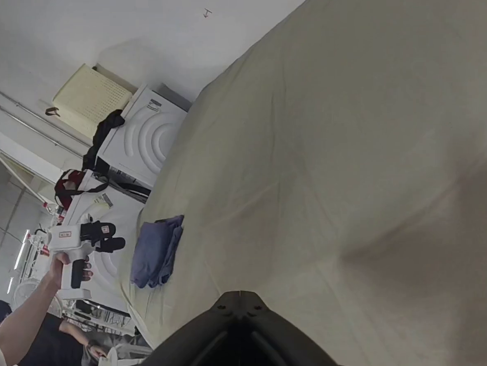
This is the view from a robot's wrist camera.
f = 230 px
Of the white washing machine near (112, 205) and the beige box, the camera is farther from the beige box.
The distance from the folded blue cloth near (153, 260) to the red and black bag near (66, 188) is 801 mm.
